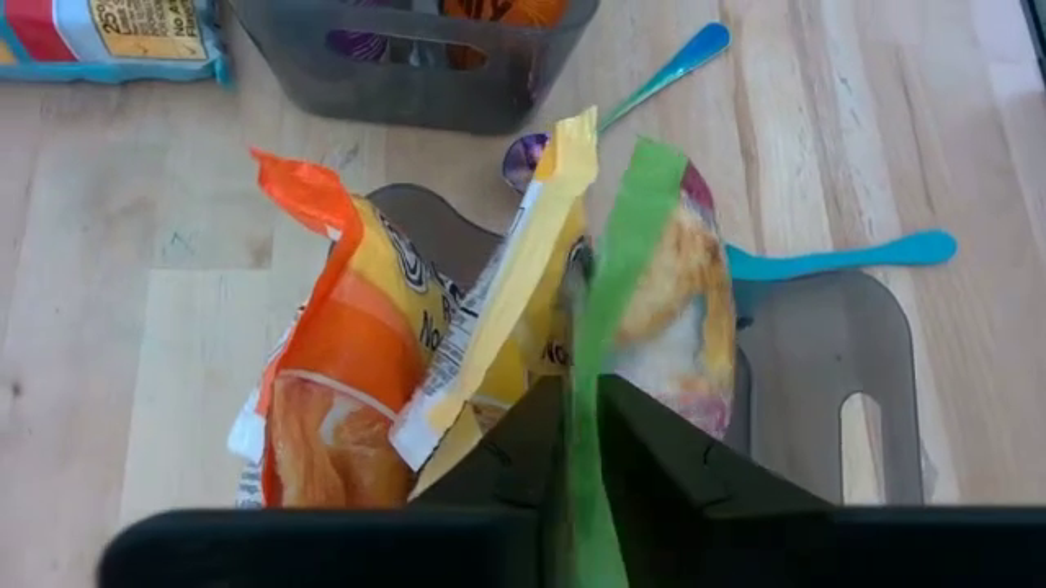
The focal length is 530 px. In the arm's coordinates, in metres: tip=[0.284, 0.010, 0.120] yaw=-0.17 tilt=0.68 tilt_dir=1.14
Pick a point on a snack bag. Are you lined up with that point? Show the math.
Snack bag: pixel (656, 311)
Spot straight below the gripper: (494, 428)
Error right in the picture ≈ 0.017 m
Error up in the picture ≈ 0.017 m
Picture right, in the arm's axes = (cos(yaw), sin(yaw)) = (cos(-0.17), sin(-0.17)) = (0.986, -0.169)
Picture up, in the arm's axes = (-sin(yaw), cos(yaw)) = (0.169, 0.986)
Move = error right * picture right + error up * picture up = 0.017 * (0.986, -0.169) + 0.017 * (0.169, 0.986) = (0.020, 0.014) m
Goal = tip + move = (0.284, 0.010) + (0.020, 0.014) = (0.304, 0.024) m
Distance to move = sqrt(0.020^2 + 0.014^2) = 0.024 m
Lined up (within 0.02 m)? 0.024 >= 0.02, so no
